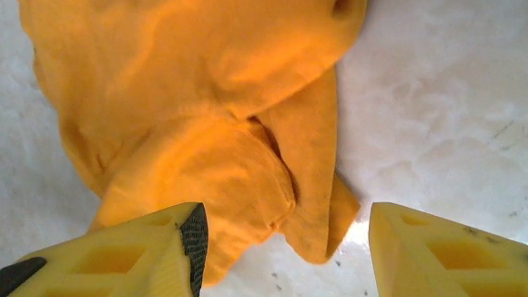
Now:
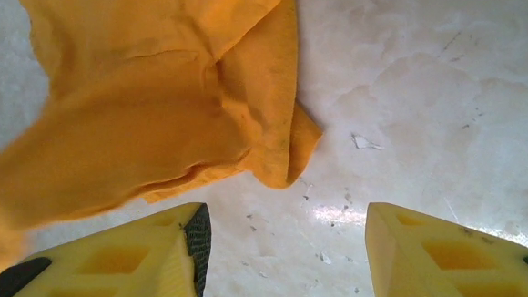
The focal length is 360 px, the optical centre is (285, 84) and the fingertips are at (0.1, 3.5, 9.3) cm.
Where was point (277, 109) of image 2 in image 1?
[317, 183]
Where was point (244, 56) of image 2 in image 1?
[282, 124]
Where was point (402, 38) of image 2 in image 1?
[450, 121]
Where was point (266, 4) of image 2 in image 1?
[305, 73]
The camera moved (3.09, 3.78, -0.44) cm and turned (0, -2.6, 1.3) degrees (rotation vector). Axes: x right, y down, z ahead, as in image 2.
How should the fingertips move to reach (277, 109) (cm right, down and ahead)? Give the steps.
Same point in image 1: (317, 183)
Lens distortion: small
With the camera's turn undone = (317, 183) rotated by (0, 2.6, -1.3) degrees = (336, 183)
Parallax in y = 183 − 109 = 74 px
Pixels from centre = 183 − 84 = 99 px
Depth = (focal length × move down − pixels from centre × move ahead) / parallax = (360 × 3.78 − 99 × (-0.44)) / 74 = (1360.8 − (-43.56)) / 74 = 1404.36 / 74 = 19.0 cm
Right of the camera = (x − centre x) × depth / focal length = (277 − 285) × 19.0 / 360 = -0.4 cm
Down from the camera = (y − centre y) × depth / focal length = (109 − 84) × 19.0 / 360 = 1.3 cm
From the fingertips = (right, down, depth) − fingertips = (-0.4, 1.3, 19.0) − (0.1, 3.5, 9.3) = (-0.5, -2.2, 9.7) cm
If I closed now, would that point be between the fingertips? no
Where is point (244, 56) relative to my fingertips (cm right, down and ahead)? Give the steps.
Same point in image 1: (282, 124)
Lens distortion: small
With the camera's turn undone = (282, 124) rotated by (0, 2.6, -1.3) degrees = (299, 124)
Parallax in y = 124 − 56 = 68 px
Pixels from centre = 124 − 84 = 40 px
Depth = (focal length × move down − pixels from centre × move ahead) / parallax = (360 × 3.78 − 40 × (-0.44)) / 68 = (1360.8 − (-17.6)) / 68 = 1378.4 / 68 = 20.3 cm
Right of the camera = (x − centre x) × depth / focal length = (244 − 285) × 20.3 / 360 = -2.3 cm
Down from the camera = (y − centre y) × depth / focal length = (56 − 84) × 20.3 / 360 = -1.6 cm
From the fingertips = (right, down, depth) − fingertips = (-2.3, -1.6, 20.3) − (0.1, 3.5, 9.3) = (-2.4, -5.1, 11.0) cm
If I closed now, would that point be between the fingertips? no
